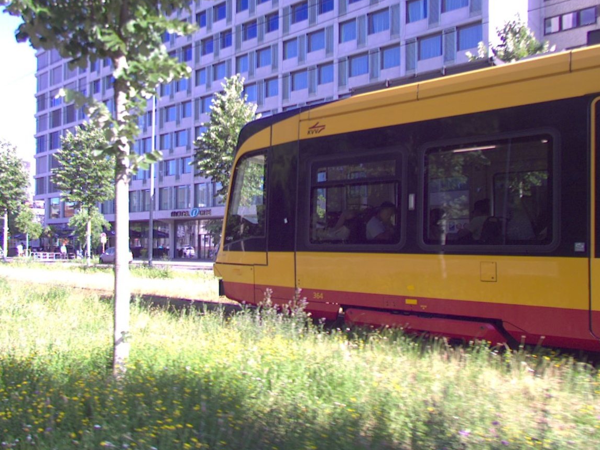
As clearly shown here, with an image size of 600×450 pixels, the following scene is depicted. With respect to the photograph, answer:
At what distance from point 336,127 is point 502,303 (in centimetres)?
309

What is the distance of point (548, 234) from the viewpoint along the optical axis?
5.53 metres

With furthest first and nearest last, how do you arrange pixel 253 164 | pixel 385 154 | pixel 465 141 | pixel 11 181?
pixel 11 181, pixel 253 164, pixel 385 154, pixel 465 141

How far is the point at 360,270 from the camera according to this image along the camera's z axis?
22.6 ft

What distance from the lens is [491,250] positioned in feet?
19.4

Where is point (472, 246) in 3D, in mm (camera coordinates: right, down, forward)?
(1939, 237, 6008)

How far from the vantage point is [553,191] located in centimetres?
551

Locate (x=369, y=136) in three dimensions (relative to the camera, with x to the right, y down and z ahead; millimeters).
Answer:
(900, -1121, 6904)

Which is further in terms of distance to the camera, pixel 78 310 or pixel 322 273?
pixel 78 310

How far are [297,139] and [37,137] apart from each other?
81102 millimetres

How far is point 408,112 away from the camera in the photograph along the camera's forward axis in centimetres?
657

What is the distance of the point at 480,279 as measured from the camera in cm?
596

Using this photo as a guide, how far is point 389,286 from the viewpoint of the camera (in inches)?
261

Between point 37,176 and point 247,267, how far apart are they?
7984cm

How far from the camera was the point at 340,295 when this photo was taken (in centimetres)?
707

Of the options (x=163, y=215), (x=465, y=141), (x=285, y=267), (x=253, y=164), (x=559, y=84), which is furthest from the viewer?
(x=163, y=215)

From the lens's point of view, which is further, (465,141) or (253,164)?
(253,164)

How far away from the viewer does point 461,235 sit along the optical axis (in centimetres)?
638

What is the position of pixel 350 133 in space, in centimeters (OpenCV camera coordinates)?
(68, -120, 713)

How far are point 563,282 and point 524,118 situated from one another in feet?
5.59

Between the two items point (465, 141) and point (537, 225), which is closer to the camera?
point (537, 225)

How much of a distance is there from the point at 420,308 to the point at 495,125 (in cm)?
221

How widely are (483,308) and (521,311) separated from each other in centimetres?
39
